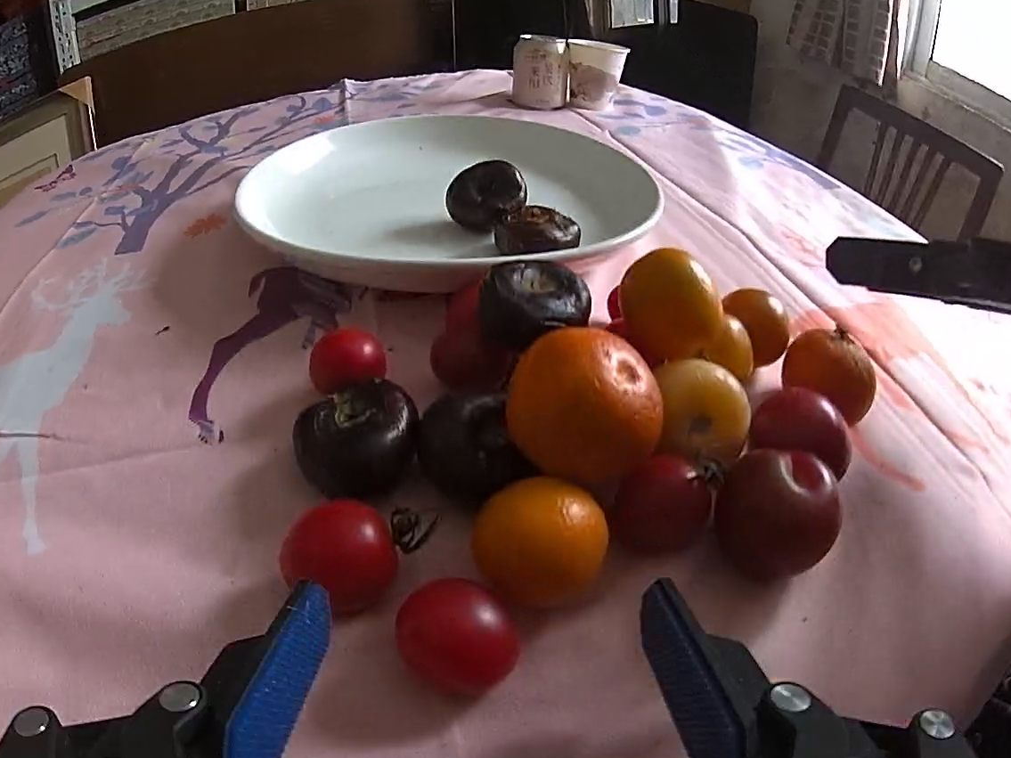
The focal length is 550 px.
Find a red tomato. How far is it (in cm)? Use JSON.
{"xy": [459, 642], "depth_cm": 12.4}
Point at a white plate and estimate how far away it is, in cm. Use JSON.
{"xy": [350, 204], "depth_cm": 32.4}
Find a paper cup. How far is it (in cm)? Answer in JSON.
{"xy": [598, 63], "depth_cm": 51.0}
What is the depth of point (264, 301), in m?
0.26
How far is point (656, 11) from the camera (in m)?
1.08
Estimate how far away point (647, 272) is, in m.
0.18
